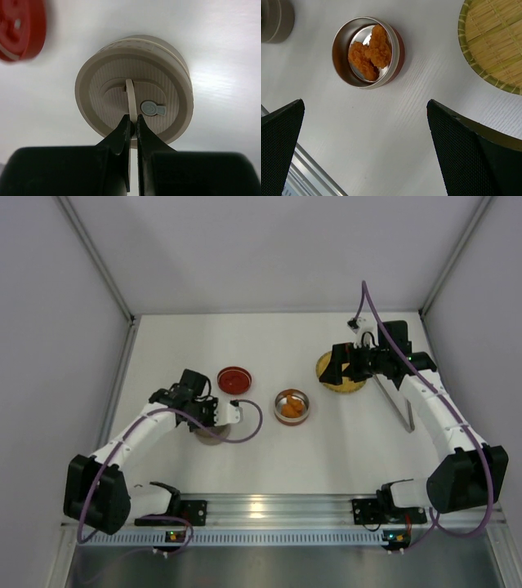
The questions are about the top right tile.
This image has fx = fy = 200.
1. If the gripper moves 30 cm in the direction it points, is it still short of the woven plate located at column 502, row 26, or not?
No.
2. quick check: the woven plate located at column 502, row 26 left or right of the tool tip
Right, as far as I can tell.
